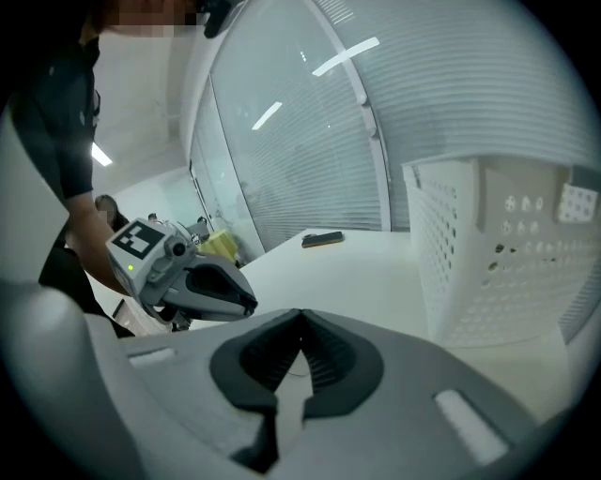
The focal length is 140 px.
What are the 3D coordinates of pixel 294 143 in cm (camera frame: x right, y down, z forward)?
(-2.6, -45.4, 59.7)

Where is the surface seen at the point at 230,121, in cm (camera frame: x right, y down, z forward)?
(-55.3, -94.4, 86.8)

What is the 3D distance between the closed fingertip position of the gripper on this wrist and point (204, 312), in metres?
0.099

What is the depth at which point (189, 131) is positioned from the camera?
5.914ft

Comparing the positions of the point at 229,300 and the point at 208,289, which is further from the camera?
the point at 208,289

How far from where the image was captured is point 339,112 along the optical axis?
391 millimetres

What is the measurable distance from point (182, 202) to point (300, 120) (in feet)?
13.600

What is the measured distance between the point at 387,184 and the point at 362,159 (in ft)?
0.393

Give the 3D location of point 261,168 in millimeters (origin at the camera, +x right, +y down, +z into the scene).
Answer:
(-254, -473, 865)

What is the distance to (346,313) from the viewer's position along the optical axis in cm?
22.2

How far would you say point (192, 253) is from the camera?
172mm

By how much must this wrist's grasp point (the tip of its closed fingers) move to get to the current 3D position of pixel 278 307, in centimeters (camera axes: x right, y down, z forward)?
(-3.8, 9.0, 17.1)

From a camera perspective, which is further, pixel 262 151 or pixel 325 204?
pixel 262 151

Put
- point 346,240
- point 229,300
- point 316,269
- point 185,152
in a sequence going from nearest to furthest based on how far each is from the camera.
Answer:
point 229,300 → point 316,269 → point 346,240 → point 185,152

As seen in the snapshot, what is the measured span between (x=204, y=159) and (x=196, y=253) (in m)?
2.391

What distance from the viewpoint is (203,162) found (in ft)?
6.064

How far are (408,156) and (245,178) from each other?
1.107 m

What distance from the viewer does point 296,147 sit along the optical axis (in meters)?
0.600

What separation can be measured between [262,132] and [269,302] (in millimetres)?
879

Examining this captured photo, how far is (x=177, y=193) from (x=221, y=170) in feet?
9.590

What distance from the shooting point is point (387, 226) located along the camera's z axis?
46.1cm

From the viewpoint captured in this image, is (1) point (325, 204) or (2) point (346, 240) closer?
(2) point (346, 240)

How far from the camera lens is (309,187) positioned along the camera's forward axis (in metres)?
0.664

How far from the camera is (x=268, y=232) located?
1200 millimetres

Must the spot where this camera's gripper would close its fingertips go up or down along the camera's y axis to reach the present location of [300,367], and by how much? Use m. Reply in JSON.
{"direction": "down", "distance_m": 0.122}

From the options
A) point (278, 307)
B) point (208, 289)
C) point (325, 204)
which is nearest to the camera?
point (208, 289)

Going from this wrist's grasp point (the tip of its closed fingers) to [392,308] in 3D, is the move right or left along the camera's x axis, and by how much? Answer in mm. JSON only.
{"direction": "right", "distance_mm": 161}
